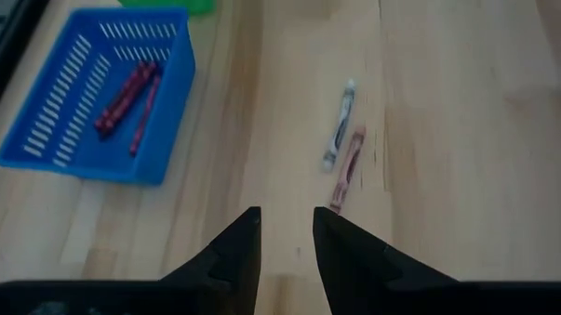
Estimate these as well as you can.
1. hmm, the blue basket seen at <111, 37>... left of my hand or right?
From what I can see, left.
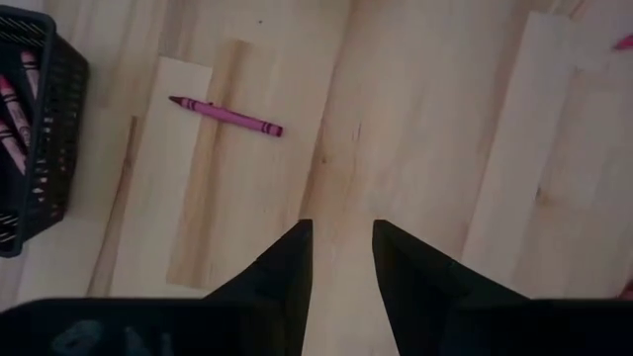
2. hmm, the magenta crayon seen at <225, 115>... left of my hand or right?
From what I can see, left.
